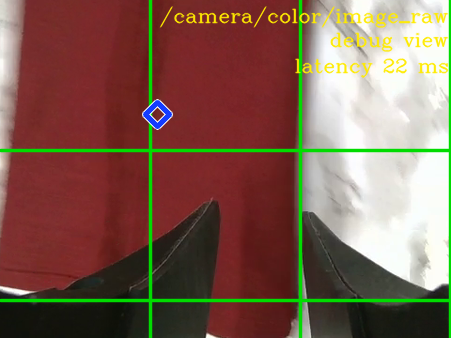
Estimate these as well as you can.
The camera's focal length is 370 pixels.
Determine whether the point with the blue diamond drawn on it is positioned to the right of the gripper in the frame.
No
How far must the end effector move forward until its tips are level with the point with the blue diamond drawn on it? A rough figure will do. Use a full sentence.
Along the gripper's pointing direction, the point with the blue diamond drawn on it lies ahead of the fingertips by 69 millimetres.
